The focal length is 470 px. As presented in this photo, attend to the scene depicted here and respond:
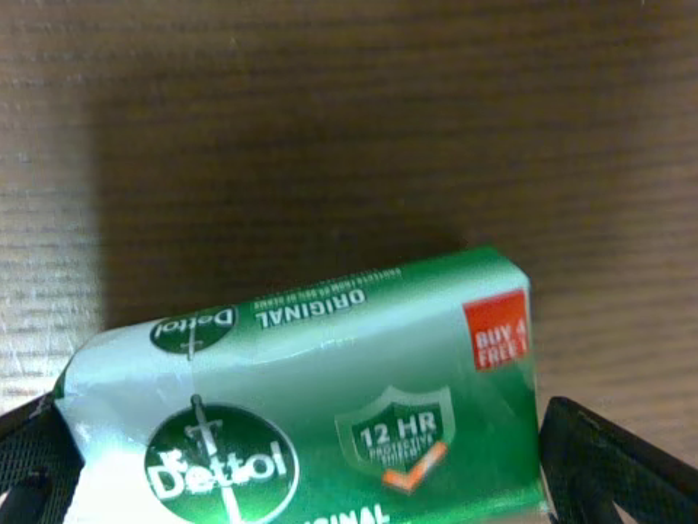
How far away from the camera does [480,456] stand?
90mm

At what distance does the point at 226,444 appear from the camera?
0.269ft

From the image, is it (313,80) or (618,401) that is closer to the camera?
(313,80)

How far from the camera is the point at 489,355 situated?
86 millimetres

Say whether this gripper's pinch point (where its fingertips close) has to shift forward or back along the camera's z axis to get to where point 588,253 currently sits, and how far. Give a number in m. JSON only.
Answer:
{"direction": "forward", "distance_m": 0.020}

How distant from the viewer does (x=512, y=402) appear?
0.291 feet

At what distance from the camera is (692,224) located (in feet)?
0.384

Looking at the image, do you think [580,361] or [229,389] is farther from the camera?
[580,361]

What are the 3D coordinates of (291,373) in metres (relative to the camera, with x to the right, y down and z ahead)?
(-0.010, 0.019, 0.082)

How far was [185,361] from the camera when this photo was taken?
0.265 ft

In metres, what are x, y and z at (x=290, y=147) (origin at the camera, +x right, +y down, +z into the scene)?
(-0.012, -0.024, 0.097)

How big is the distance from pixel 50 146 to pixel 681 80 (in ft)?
0.436

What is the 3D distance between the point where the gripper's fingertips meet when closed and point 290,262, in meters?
0.036

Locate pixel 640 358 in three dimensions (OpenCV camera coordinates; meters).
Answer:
(0.073, 0.024, 0.125)

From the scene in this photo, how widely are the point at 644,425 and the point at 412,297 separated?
89 mm

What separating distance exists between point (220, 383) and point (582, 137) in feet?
0.299

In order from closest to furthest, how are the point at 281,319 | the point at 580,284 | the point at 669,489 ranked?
the point at 669,489 → the point at 281,319 → the point at 580,284

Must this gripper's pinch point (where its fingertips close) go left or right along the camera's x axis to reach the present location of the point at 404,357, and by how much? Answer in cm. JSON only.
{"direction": "right", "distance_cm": 1.8}

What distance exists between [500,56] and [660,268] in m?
0.065

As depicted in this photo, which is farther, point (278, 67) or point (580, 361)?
point (580, 361)

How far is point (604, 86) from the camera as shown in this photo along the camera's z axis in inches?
4.11

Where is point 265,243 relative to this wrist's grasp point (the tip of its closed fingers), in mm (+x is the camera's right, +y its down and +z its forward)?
(-10, -38, 7)

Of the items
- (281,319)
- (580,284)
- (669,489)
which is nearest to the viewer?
(669,489)

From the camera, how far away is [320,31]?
92 mm

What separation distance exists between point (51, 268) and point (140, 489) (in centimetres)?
5.0

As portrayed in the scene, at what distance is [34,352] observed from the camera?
0.329 ft
